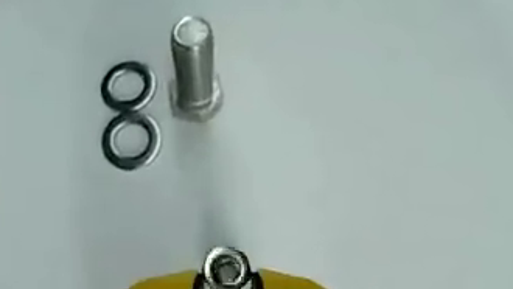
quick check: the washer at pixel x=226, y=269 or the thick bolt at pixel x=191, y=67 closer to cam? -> the washer
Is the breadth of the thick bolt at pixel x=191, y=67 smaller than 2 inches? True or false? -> true
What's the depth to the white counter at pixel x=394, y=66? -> approx. 8.3 inches
